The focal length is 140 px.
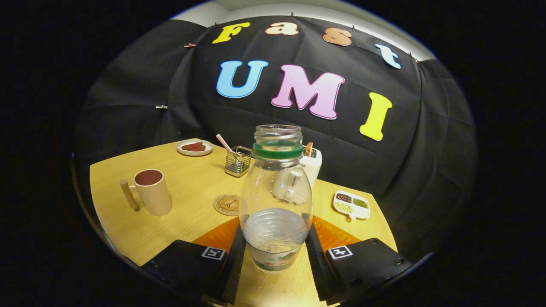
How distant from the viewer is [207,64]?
2.297 feet

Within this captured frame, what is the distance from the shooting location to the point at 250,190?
0.097m

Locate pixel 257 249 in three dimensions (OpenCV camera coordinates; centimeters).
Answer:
(-1.7, 9.0, 9.7)

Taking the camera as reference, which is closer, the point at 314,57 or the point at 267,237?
the point at 267,237

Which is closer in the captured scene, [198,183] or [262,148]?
[262,148]

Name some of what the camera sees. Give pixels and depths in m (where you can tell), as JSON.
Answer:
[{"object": "bottle", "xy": [276, 200], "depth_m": 0.091}, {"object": "coaster", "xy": [227, 204], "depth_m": 0.324}, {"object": "plate", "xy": [194, 146], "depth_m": 0.640}, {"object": "cup", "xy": [152, 192]}, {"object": "table", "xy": [192, 187], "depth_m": 0.363}, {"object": "divided dish", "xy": [352, 204], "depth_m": 0.413}]

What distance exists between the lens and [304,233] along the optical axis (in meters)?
0.098

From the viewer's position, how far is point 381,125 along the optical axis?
58.2 centimetres

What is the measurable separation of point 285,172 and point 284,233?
5.4 centimetres

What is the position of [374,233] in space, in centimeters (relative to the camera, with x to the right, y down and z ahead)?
(30.0, 26.1, 28.8)

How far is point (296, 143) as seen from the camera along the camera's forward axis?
9.1 centimetres

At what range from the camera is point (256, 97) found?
696 mm

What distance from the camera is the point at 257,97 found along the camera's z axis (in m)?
0.694

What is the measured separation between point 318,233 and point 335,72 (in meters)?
0.813

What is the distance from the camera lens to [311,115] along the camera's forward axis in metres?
0.660

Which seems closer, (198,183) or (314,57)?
(198,183)

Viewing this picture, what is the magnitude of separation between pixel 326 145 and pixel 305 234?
0.648 metres
